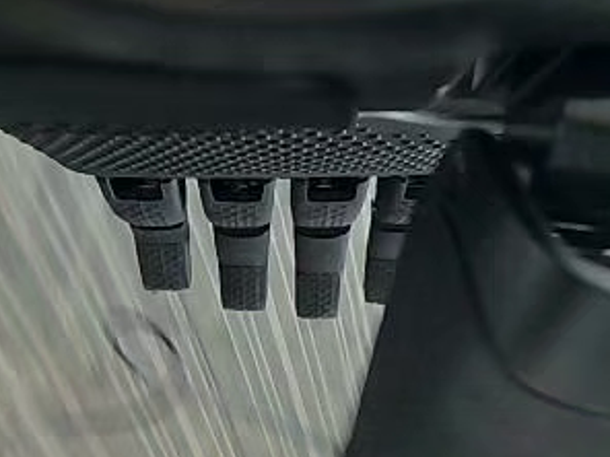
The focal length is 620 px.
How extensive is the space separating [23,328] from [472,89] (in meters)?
0.744

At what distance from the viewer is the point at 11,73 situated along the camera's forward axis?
0.186 feet

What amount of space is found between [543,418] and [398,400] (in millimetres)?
15

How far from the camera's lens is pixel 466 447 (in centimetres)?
6.2

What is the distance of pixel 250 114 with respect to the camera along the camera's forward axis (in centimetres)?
6.0

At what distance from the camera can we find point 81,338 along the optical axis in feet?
2.421

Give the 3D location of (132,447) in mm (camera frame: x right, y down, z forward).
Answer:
(-237, 302, 828)

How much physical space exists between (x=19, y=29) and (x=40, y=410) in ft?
2.640

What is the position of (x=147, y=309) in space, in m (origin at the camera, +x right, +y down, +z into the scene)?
(-0.193, 0.100, 0.754)

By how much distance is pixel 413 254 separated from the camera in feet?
0.216

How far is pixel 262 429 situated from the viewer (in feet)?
2.954

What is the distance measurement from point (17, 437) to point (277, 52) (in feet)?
2.752

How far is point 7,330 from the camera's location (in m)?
0.702

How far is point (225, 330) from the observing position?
2.645 feet

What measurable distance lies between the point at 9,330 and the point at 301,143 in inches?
28.30

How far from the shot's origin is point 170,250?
16.2cm

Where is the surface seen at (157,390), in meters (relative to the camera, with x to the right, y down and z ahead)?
(-0.195, 0.214, 0.806)
